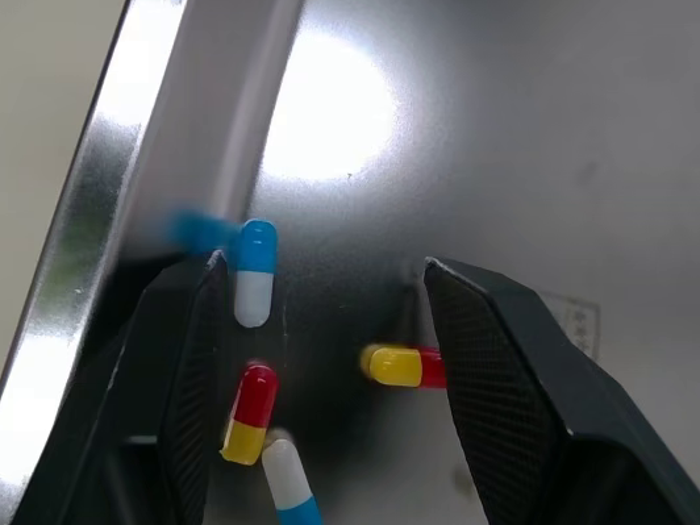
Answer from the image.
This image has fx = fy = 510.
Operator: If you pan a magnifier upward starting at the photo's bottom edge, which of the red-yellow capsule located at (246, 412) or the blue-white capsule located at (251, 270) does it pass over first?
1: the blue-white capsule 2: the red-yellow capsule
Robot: 2: the red-yellow capsule
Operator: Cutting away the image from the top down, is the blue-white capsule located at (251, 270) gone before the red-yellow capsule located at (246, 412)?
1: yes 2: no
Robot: 1: yes
